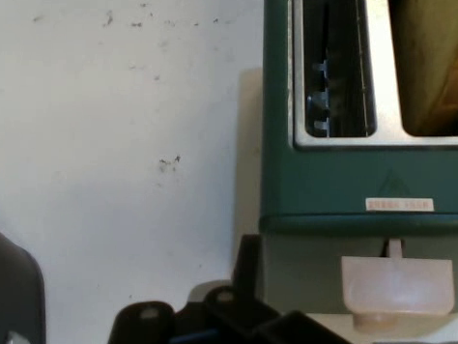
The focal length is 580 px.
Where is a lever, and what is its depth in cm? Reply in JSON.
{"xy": [398, 285], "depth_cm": 26.7}
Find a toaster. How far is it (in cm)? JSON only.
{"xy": [389, 187], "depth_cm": 27.1}
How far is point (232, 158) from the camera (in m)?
0.47
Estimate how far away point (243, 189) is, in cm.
45.5
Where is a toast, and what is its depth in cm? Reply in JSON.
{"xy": [443, 23], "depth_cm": 30.0}
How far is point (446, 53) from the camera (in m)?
0.29
